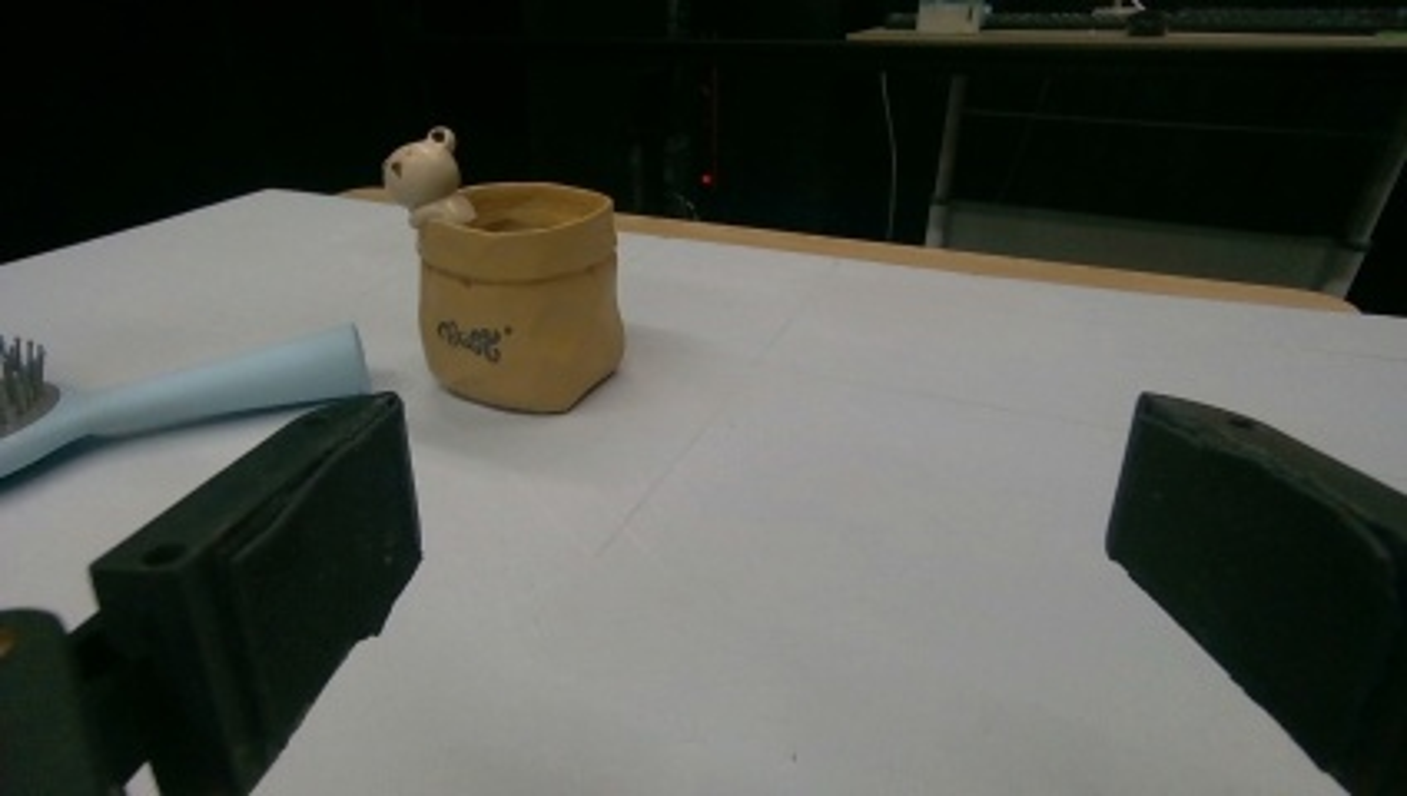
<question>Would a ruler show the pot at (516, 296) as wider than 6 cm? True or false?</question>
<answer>True.</answer>
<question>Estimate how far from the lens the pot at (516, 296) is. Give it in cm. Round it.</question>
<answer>27</answer>
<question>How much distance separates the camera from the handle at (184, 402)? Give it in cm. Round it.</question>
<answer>28</answer>
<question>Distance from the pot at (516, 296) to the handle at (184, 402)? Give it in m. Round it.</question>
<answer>0.14</answer>
